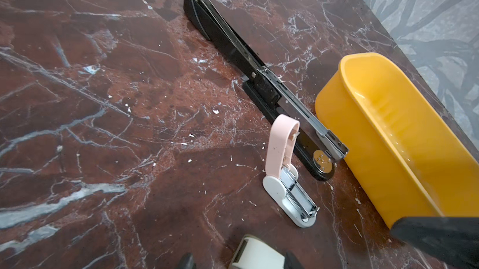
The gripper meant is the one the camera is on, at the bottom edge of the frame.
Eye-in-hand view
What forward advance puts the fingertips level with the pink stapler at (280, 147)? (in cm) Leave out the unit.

8.3

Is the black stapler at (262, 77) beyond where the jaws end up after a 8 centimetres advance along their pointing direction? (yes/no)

yes

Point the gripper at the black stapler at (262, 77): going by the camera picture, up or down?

up

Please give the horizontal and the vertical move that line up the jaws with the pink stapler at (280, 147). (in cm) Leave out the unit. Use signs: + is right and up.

[+3.6, +1.8]

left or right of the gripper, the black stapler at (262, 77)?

right

